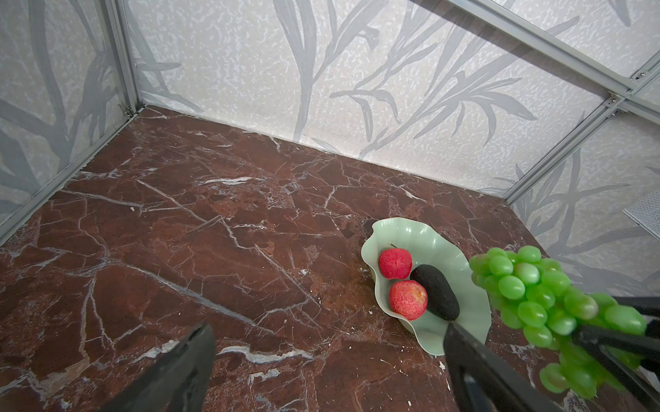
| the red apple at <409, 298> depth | 35.8 cm |
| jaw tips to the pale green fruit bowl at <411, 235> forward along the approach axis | 32.7 cm |
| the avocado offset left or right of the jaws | 19.1 cm right |
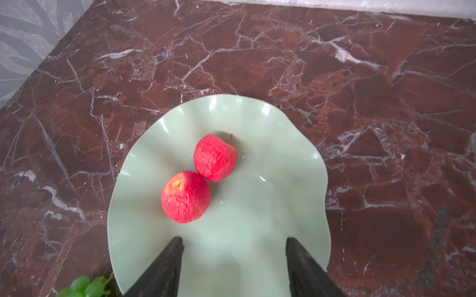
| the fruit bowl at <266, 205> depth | 20.6 cm |
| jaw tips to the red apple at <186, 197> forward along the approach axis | 7.8 cm |
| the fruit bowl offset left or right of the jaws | 4.5 cm right |
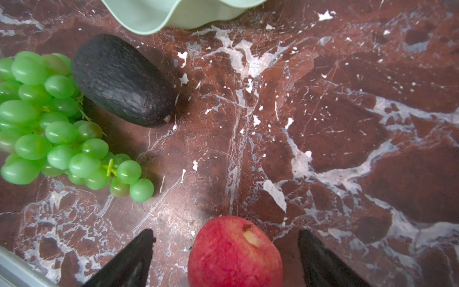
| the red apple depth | 8.7 cm |
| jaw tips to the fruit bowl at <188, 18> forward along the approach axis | 7.8 cm |
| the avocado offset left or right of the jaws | 7.3 cm left |
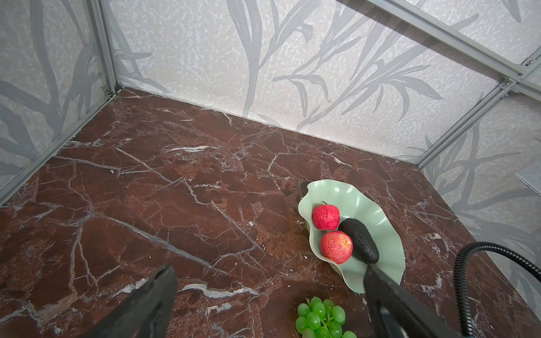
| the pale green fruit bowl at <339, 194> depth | 46.4 cm |
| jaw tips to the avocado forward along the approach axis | 20.4 cm |
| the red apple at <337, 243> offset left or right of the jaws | 13.1 cm right |
